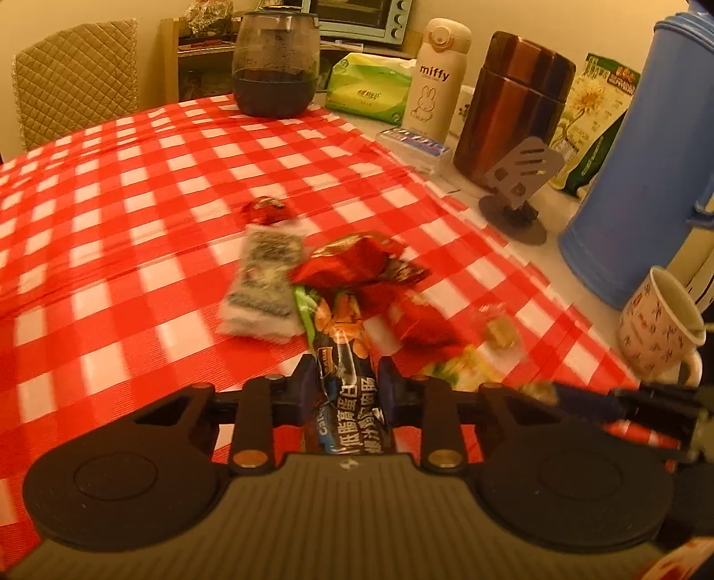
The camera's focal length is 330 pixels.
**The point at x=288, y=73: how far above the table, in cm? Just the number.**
6.8

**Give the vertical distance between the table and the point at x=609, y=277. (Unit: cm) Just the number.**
2.3

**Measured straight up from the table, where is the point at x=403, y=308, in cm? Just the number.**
2.5

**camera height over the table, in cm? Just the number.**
16.3

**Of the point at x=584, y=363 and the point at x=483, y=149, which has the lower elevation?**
point at x=584, y=363

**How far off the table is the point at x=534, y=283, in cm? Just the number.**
0.0

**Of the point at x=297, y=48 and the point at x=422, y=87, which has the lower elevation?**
point at x=422, y=87

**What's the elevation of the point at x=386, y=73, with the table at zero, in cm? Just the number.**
7.4

